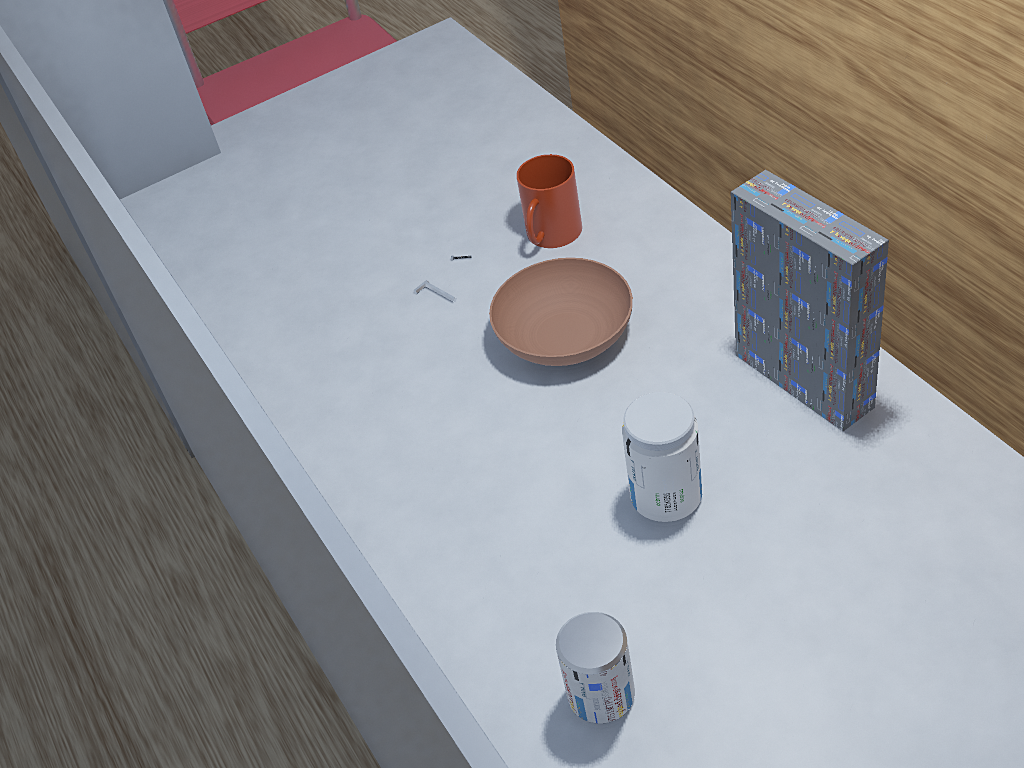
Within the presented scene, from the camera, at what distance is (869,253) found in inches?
54.95

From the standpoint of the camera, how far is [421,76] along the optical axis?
90.39 inches

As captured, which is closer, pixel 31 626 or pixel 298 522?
pixel 298 522

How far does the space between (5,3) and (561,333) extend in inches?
38.01

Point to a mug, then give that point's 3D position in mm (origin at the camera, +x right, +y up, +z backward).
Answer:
(549, 206), at (55, 259, -1855)

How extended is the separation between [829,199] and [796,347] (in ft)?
1.878

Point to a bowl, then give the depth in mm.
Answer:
(561, 311), 1806 mm

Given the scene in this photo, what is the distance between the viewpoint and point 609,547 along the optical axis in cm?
151.7

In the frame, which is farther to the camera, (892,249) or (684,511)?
(892,249)

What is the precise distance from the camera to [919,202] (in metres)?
1.857

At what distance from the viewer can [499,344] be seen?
1.786m

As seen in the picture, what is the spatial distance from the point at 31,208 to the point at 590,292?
2050mm

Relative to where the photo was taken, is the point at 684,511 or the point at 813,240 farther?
the point at 684,511

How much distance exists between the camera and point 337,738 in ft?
6.895

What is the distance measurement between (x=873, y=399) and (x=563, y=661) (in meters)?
0.561

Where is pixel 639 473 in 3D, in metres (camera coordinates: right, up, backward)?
(0.148, -0.104, -1.474)

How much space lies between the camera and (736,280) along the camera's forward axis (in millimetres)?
1599

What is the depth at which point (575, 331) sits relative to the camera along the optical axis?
1.775 meters

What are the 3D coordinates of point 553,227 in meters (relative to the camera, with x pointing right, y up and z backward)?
(0.062, 0.232, -1.883)
